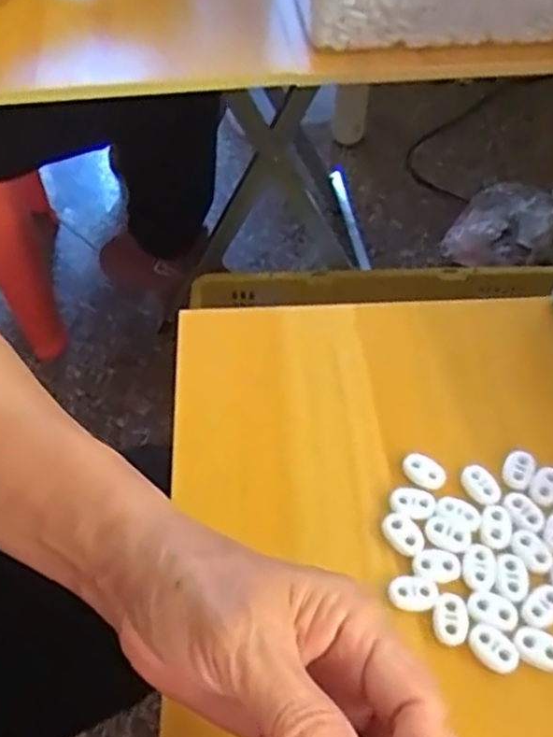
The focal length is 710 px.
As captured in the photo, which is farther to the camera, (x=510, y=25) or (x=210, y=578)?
(x=510, y=25)

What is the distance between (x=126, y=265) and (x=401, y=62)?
2.040 feet

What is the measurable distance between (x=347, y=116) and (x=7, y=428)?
1201mm

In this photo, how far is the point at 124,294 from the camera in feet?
3.78

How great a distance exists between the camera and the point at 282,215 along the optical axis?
1.14 meters

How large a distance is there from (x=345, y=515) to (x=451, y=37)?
0.47 meters

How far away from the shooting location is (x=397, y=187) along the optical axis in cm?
137.8

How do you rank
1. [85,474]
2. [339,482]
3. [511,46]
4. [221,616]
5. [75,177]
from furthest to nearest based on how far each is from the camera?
[75,177], [511,46], [339,482], [85,474], [221,616]

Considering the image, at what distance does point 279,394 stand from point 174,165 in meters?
0.70

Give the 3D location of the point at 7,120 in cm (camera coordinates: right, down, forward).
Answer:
(-41.8, -38.7, 110.3)

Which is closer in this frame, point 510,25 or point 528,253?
point 510,25

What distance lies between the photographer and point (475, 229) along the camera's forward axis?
1113mm

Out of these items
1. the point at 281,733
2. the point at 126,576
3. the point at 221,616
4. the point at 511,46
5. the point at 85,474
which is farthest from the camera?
the point at 511,46

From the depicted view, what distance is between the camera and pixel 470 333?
426 millimetres

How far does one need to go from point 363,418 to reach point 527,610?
0.13 meters

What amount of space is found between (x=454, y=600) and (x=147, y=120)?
0.86 metres

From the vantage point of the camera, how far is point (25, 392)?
331 mm

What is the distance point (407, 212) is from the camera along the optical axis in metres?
1.37

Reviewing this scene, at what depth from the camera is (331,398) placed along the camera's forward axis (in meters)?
0.41

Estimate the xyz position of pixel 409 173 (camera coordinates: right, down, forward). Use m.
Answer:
(0.259, -0.379, 1.358)

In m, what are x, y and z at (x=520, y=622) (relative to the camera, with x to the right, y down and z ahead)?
(0.111, 0.115, 0.321)

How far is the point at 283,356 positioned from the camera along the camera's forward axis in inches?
16.74

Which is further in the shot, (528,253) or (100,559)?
(528,253)
